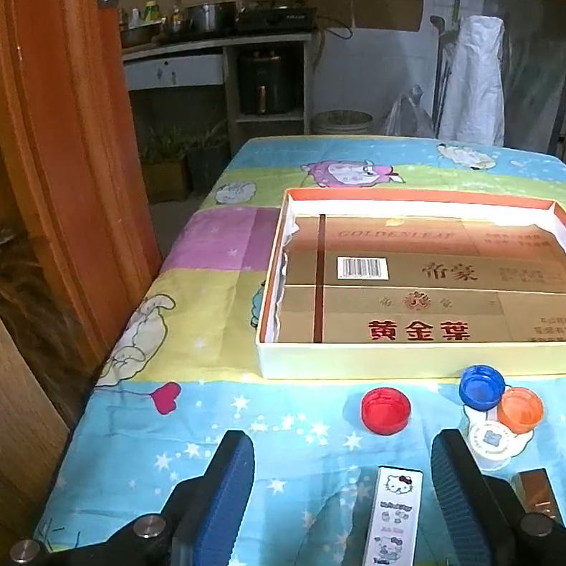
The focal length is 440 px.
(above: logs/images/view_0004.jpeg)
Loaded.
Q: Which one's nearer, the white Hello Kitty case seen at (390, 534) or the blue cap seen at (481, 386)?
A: The white Hello Kitty case
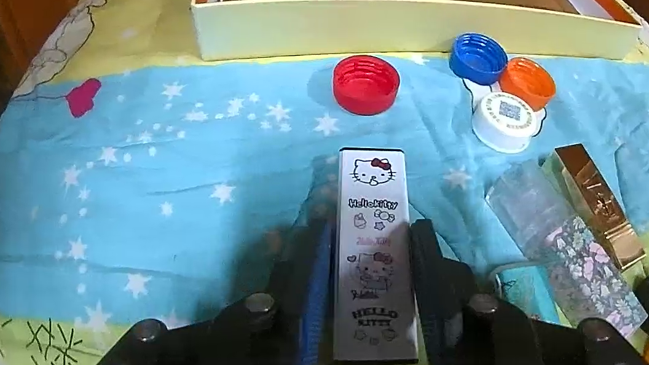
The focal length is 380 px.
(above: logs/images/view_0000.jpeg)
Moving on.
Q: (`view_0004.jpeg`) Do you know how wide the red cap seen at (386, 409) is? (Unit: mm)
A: 31 mm
